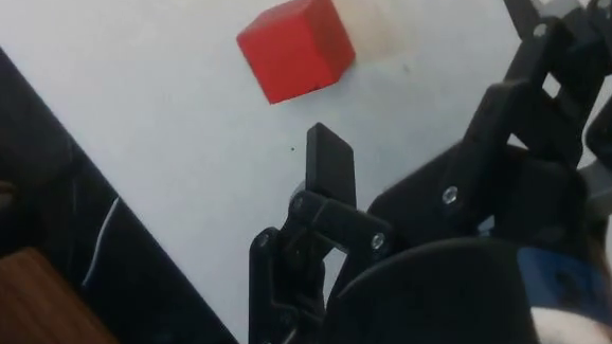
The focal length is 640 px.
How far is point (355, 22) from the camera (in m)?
0.42
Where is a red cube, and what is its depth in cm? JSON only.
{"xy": [298, 49], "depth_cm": 38.3}
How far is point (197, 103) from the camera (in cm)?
48.7
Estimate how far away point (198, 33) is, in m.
0.46
